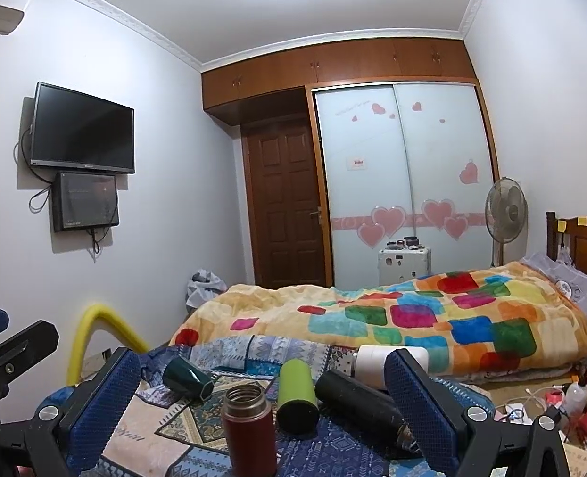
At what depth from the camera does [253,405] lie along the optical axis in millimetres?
271

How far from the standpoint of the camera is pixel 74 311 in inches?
43.03

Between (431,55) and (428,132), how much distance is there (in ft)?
2.52

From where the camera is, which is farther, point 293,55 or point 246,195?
point 246,195

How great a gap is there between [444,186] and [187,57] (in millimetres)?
2482

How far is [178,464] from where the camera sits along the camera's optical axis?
0.933 feet

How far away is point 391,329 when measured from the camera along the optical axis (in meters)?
0.83

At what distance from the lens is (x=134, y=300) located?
1527mm

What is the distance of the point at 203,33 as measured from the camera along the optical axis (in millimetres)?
1918

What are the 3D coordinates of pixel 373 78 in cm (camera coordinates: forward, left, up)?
(214.9, -70.5, 136.6)

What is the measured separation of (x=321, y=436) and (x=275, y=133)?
3.08 meters

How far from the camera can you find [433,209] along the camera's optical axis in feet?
7.05

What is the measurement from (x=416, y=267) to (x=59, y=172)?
214.7cm

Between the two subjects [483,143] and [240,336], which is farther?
[483,143]

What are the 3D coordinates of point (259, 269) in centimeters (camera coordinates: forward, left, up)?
(320.6, 38.1, -34.6)

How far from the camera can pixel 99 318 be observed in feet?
4.03

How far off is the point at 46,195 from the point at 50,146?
0.769 feet

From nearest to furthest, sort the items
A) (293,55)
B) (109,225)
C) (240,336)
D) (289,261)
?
(240,336) → (109,225) → (293,55) → (289,261)

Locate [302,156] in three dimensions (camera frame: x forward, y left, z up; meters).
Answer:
(2.996, -0.110, 0.868)

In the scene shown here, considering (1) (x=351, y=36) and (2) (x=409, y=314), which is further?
(1) (x=351, y=36)

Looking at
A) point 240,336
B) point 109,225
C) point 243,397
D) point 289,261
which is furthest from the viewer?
point 289,261

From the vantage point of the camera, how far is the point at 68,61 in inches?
40.22

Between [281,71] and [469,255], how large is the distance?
2.23 metres
